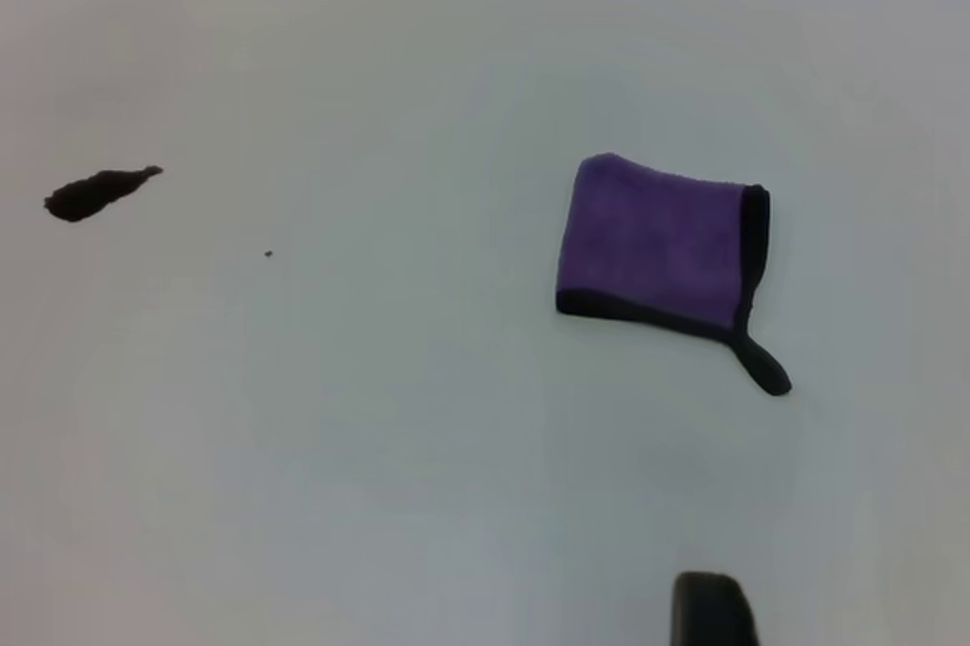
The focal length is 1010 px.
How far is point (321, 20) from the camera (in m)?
0.703
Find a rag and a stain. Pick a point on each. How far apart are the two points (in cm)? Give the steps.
Rag: at (658, 247), depth ≈ 58.7 cm
Stain: at (102, 191), depth ≈ 61.1 cm
Gap in the image plane ≈ 33.1 cm
Depth gap = 61.1 − 58.7 = 2.4 cm
Straight-line distance = √(gap in the image plane² + depth gap²) = √(33.1² + 2.4²) = 33.2 cm
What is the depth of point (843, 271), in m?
0.602
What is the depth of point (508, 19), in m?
0.714
